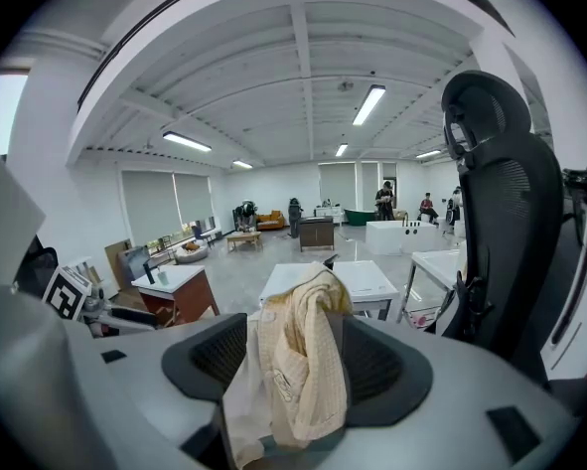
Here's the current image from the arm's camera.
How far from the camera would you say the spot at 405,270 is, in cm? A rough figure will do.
212 centimeters
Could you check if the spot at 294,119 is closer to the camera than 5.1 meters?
yes
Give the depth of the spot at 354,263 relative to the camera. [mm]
978 millimeters
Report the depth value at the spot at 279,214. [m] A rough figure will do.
5.84 meters
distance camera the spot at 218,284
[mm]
2330 millimeters
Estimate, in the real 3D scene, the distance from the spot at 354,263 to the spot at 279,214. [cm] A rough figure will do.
506 centimeters
